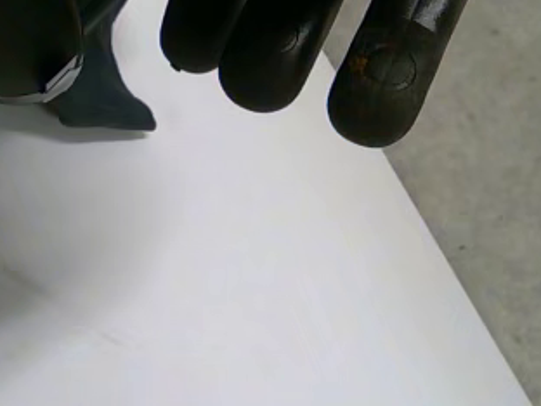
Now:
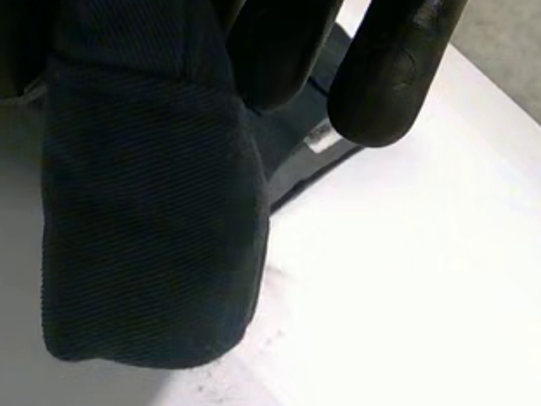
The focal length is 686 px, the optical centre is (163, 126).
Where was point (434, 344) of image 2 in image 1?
[189, 402]
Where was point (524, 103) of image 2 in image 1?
[404, 176]
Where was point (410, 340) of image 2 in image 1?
[163, 393]
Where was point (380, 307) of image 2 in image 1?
[143, 353]
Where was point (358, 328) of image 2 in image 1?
[106, 370]
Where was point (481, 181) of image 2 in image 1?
[321, 244]
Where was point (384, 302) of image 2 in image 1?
[150, 348]
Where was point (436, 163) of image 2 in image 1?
[278, 216]
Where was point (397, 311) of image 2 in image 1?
[163, 360]
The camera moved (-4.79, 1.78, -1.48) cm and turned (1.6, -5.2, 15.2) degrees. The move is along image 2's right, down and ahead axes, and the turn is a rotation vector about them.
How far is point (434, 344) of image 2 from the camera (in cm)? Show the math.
Match in image 1: (189, 402)
Lens distortion: small
With the camera's turn undone = (189, 402) rotated by (-1.6, 5.2, -15.2) degrees = (328, 403)
Disparity in x = 328 - 434 = -106 px
Pixels from centre = 328 - 163 = 165 px
Depth = (focal length * move right - pixels from centre * move ahead) / disparity = (686 * (-4.79) - 165 * (-1.48)) / (-106) = (-3285.94 - (-244.2)) / (-106) = -3041.74 / (-106) = 28.7 cm
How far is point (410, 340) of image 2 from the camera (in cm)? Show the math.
Match in image 1: (163, 393)
Lens distortion: small
With the camera's turn undone = (163, 393) rotated by (-1.6, 5.2, -15.2) degrees = (299, 400)
Disparity in x = 299 - 410 = -111 px
Pixels from centre = 299 - 163 = 136 px
Depth = (focal length * move right - pixels from centre * move ahead) / disparity = (686 * (-4.79) - 136 * (-1.48)) / (-111) = (-3285.94 - (-201.28)) / (-111) = -3084.66 / (-111) = 27.8 cm
